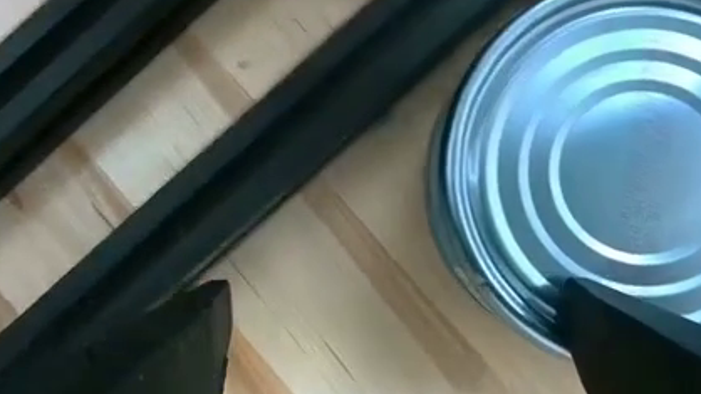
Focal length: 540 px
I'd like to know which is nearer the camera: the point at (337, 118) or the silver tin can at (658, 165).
The silver tin can at (658, 165)
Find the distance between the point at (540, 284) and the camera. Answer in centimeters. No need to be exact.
10 centimeters
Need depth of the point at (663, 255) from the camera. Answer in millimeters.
102 millimeters
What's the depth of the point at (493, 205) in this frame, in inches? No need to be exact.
4 inches
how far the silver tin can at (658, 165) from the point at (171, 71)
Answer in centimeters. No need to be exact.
12 centimeters
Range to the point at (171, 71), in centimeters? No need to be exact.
15 centimeters
